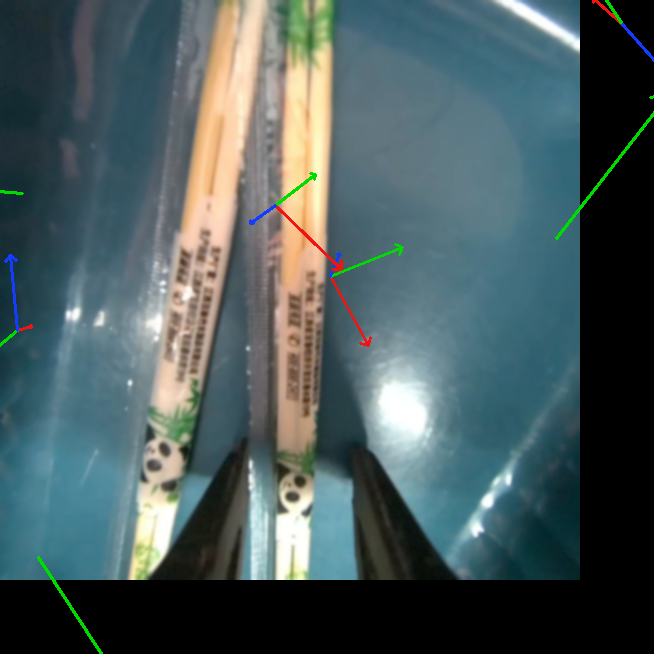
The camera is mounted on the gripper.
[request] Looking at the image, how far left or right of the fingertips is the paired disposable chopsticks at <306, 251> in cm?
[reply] right 0.2 cm
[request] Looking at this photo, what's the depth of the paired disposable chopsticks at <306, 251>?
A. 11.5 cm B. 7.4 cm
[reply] B.
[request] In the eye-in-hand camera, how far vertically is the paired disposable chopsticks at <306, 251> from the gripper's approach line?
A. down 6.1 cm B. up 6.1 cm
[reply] B.
